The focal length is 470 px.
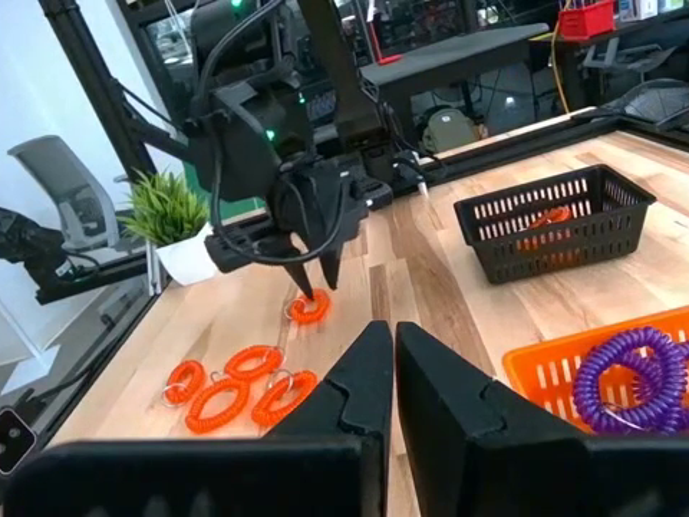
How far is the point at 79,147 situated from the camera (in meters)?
3.390

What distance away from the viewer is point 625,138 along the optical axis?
26.18 inches

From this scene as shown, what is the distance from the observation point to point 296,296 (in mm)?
546

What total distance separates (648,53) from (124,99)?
3.575 meters

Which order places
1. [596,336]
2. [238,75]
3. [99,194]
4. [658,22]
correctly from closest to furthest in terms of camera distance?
[596,336]
[238,75]
[658,22]
[99,194]

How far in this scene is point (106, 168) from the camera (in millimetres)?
3577

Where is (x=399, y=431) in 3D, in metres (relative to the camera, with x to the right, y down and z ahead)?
(0.037, 0.116, 0.312)

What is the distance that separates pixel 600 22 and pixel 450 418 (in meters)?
2.552

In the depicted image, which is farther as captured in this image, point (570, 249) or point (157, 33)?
point (157, 33)

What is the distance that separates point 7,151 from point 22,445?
316.0 cm

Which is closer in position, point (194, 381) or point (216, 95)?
point (216, 95)

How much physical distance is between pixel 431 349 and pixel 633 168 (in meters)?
0.600

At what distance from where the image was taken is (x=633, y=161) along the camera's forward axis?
1.919 ft

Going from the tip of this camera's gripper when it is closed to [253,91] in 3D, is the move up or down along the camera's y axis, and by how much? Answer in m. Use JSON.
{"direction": "up", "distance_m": 0.142}

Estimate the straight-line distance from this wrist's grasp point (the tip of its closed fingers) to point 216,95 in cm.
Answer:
26.3

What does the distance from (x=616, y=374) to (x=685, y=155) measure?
1.446 ft

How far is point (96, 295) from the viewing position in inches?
143.33

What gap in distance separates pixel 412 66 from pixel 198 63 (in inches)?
36.51

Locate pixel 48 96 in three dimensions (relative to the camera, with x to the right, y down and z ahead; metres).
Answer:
(-2.036, -1.109, 3.212)

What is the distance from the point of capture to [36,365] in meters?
2.920

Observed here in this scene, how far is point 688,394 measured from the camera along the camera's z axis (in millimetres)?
253

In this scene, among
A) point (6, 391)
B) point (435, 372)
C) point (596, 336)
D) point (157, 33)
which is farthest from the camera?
point (157, 33)

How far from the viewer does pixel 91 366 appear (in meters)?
0.541

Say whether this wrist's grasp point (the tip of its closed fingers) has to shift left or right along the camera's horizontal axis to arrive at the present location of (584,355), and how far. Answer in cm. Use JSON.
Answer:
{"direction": "right", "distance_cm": 12.1}

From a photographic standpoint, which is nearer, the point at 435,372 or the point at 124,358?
the point at 435,372

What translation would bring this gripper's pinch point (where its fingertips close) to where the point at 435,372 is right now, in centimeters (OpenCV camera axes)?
(0.2, 0.0, -3.2)

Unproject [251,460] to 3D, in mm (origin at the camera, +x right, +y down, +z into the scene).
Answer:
(-7, 15, 34)
